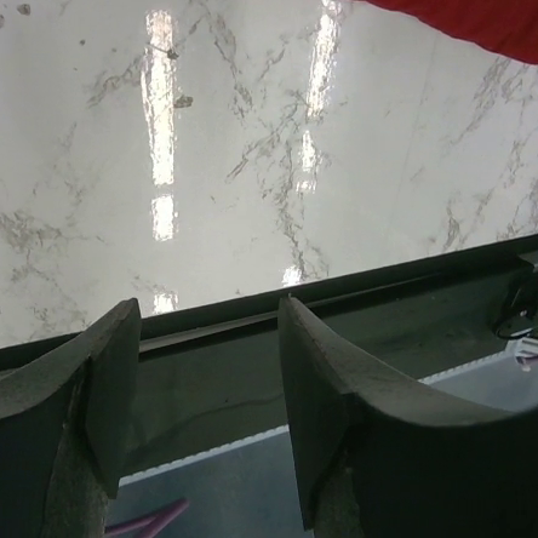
Teleop check — nudging the hand 30 cm forward, would it still be short of the red cloth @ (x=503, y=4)?
Answer:
No
Where does the red cloth sit, left or right, with respect to the gripper?
Answer:
Right
